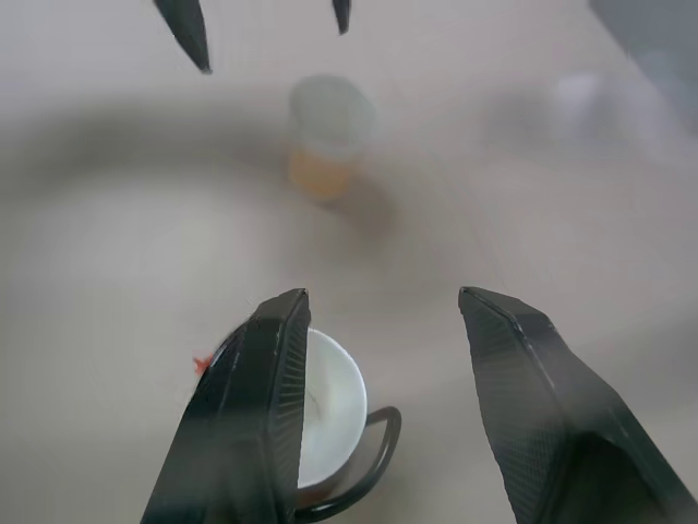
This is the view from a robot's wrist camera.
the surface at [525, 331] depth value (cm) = 7.3
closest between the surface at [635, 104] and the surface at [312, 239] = surface at [312, 239]
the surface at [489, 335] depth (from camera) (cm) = 8.4
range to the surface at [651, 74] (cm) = 59.9
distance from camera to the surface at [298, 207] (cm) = 37.2
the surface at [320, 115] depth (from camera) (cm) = 32.4
